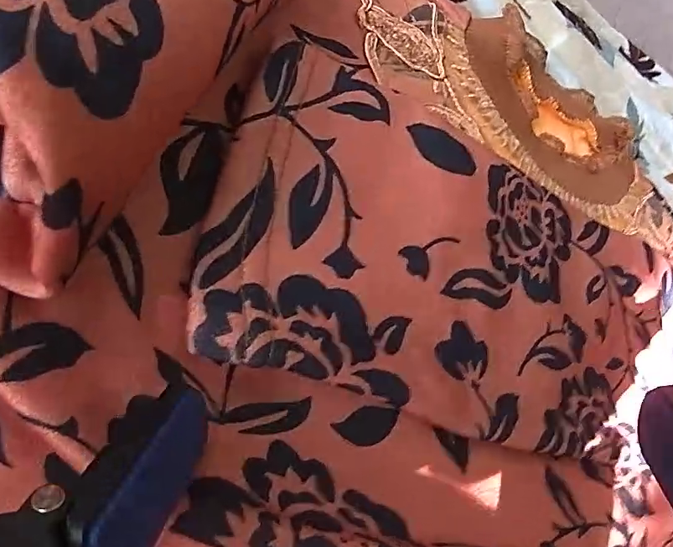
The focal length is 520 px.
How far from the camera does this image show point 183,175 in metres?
0.146

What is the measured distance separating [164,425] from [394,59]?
0.182 meters

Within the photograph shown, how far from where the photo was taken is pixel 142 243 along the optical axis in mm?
131

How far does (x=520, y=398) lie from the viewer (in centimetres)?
18.7

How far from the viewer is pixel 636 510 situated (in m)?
0.196

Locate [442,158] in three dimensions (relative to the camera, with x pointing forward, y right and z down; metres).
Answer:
(0.192, 0.040, -0.044)

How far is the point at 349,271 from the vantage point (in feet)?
0.529

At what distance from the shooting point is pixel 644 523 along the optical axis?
0.195 metres

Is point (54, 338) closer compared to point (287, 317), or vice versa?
point (54, 338)

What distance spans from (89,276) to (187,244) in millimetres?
31

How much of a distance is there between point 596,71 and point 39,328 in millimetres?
401

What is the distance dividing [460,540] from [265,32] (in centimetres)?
18.8

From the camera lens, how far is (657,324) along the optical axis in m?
0.261

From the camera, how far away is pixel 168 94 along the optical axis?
101mm

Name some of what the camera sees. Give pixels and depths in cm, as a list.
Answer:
- orange garment (336, 252): 16.1 cm

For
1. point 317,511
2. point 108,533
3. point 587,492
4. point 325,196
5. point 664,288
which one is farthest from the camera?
point 664,288

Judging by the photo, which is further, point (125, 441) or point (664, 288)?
point (664, 288)

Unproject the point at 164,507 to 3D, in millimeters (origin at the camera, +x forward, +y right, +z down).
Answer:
(91, -36, 46)
